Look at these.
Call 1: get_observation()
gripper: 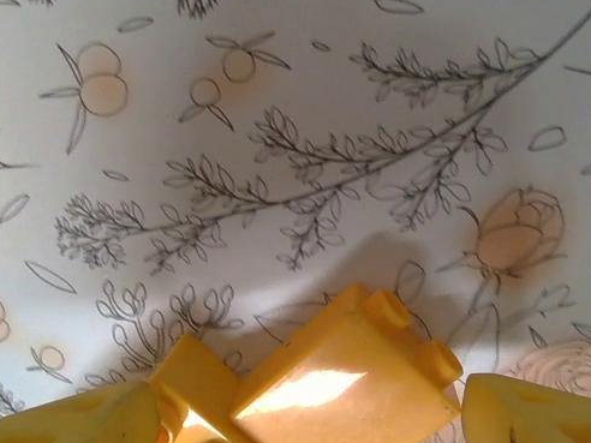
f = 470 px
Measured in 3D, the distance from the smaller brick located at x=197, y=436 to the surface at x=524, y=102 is 9.5 centimeters.
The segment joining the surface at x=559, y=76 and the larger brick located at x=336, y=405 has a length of 7.8 centimeters.
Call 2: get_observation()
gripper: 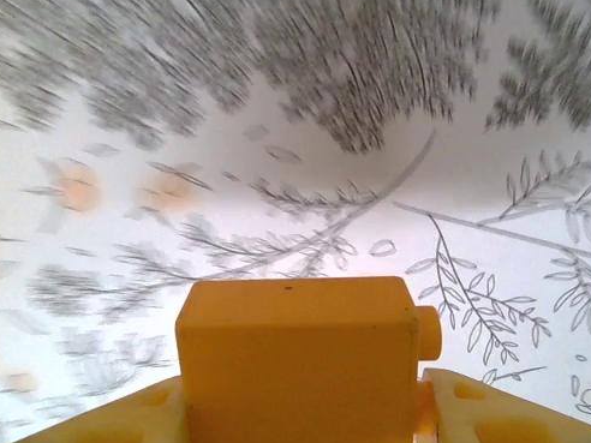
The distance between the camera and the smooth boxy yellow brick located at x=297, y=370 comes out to 7.8 centimeters.
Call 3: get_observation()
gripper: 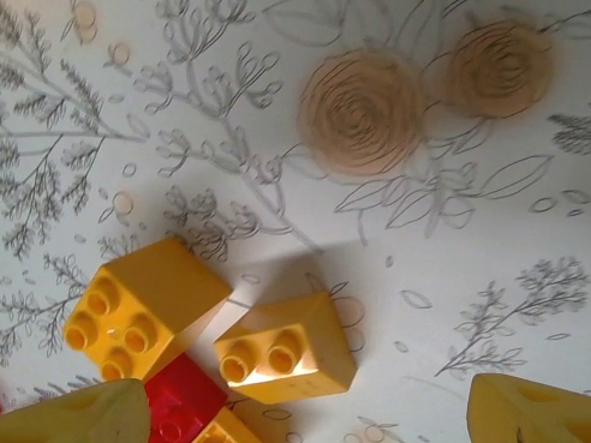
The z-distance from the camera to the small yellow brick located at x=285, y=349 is 13.2 centimeters.
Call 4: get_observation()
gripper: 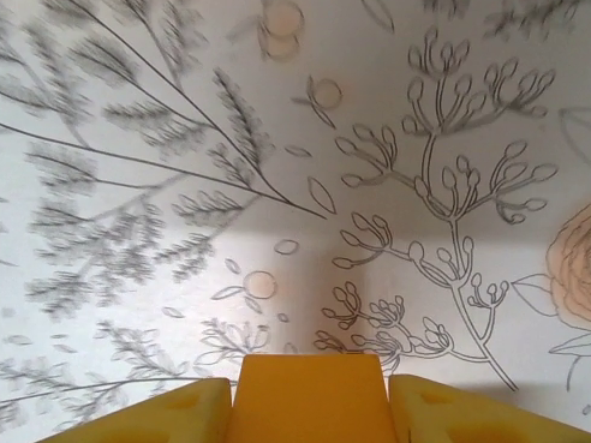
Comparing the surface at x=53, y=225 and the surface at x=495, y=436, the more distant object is the surface at x=53, y=225.
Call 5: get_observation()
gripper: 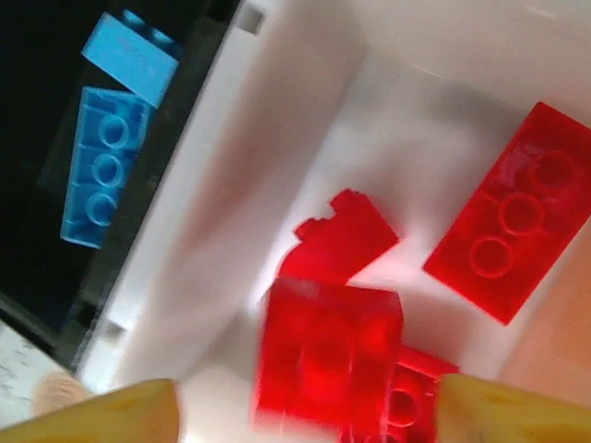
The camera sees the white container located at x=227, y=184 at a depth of 13.0 centimeters.
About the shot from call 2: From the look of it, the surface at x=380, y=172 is 13.0 centimeters from the camera.
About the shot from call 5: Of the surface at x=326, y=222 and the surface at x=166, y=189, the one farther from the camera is the surface at x=326, y=222.
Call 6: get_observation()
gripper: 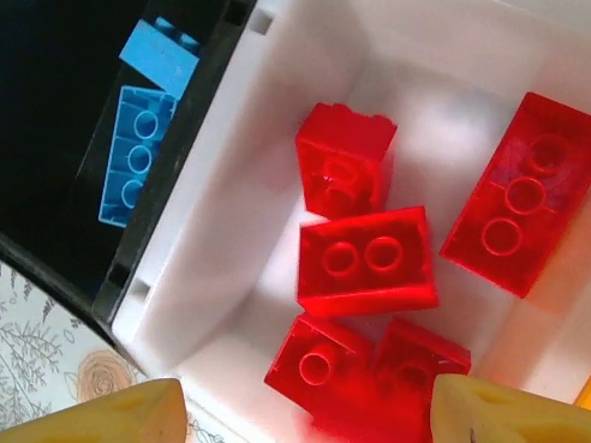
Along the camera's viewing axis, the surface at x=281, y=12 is 13.2 centimeters out.
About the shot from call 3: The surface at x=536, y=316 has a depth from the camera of 13.9 centimeters.
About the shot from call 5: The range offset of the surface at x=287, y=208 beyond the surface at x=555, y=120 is 4.5 centimeters.
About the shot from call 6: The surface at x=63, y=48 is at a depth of 21.1 centimeters.
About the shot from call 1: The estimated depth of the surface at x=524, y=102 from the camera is 9.0 centimeters.
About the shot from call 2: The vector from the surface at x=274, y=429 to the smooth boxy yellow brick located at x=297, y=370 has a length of 1.2 centimeters.
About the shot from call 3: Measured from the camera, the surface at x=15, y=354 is 22.1 centimeters away.
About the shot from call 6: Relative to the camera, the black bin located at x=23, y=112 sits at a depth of 20.8 centimeters.
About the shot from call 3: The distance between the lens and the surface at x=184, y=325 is 14.4 centimeters.
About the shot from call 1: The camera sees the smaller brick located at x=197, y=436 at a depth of 9.9 centimeters.
